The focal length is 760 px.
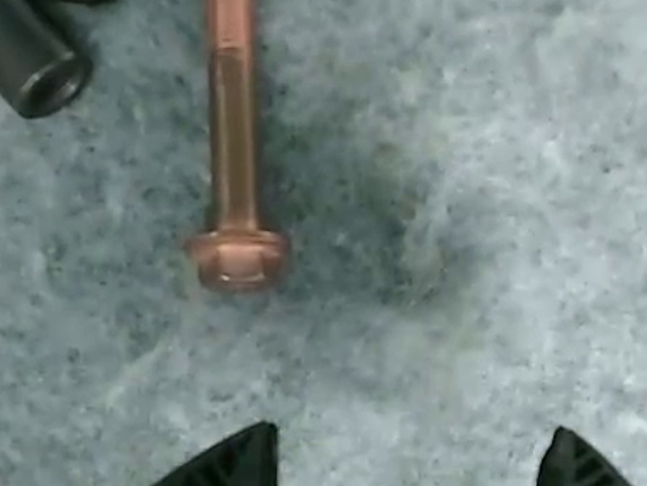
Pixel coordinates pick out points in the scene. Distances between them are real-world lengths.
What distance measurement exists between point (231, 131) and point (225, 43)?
17mm

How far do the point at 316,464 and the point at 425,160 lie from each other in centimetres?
6.7

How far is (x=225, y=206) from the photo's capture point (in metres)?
0.149

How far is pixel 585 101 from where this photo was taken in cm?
16.5

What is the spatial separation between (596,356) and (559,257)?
0.022m

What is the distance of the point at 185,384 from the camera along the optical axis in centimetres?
15.3

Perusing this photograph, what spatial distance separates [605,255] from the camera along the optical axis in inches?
6.36

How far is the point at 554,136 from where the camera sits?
0.536ft

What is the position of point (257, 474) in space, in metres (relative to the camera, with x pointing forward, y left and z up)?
(0.113, 0.010, -0.035)

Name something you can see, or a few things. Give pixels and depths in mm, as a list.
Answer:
- copper bolt (228,80): 153 mm

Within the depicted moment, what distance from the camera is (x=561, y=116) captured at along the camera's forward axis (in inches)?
6.46

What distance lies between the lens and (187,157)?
158mm

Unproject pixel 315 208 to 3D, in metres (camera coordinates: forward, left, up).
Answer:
(0.159, 0.002, 0.007)

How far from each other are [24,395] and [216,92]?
0.070m

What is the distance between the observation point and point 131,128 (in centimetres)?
15.8
